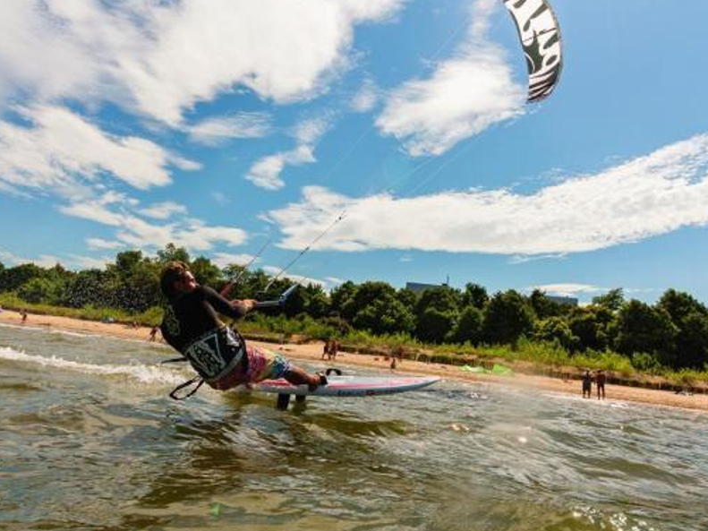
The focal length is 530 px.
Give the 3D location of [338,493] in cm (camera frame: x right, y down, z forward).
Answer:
(-19, 278, 642)

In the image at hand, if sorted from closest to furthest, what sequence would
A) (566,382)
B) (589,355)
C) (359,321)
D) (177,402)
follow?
1. (177,402)
2. (566,382)
3. (589,355)
4. (359,321)

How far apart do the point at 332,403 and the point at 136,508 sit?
10.7m

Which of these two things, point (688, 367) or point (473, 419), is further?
point (688, 367)

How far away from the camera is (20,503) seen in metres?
5.13

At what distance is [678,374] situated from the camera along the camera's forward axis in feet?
145

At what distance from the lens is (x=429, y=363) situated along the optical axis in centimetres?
5328

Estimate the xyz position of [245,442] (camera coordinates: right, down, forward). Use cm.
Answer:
(-190, 311, 922)

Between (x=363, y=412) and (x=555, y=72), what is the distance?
9.81 meters

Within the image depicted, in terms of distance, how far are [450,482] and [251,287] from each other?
191ft

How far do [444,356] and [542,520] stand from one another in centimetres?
4819

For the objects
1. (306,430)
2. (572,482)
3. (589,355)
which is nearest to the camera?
(572,482)

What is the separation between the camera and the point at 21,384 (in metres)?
12.8

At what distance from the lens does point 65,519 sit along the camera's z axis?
15.7 feet

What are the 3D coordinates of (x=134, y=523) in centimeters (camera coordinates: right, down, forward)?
(-202, 237, 484)

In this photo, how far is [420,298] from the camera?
71.9m

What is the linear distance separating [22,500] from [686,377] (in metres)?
48.8

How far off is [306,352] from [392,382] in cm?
4537

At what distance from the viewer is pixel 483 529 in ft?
17.6

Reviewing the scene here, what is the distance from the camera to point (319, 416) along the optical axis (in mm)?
12939

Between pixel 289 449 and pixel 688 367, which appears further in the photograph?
pixel 688 367

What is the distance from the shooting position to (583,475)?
9.10 meters

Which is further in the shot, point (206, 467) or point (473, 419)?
point (473, 419)
